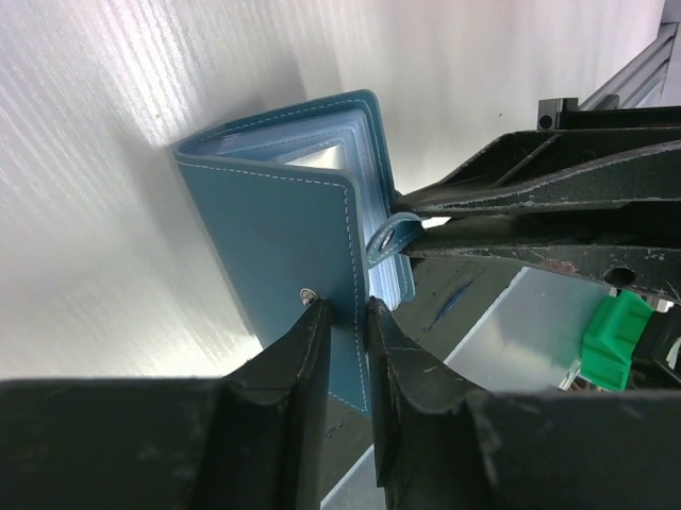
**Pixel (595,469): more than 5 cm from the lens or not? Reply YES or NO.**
NO

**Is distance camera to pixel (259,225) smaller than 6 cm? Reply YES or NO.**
NO

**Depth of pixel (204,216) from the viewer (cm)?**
~16.1 cm

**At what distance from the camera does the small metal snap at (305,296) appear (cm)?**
~14.8 cm

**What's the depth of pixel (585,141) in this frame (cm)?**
~16.5 cm

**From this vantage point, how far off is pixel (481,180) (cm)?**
~17.6 cm

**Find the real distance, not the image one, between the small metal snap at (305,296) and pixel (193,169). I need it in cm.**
~6.0 cm

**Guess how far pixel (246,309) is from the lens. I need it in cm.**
~18.8 cm

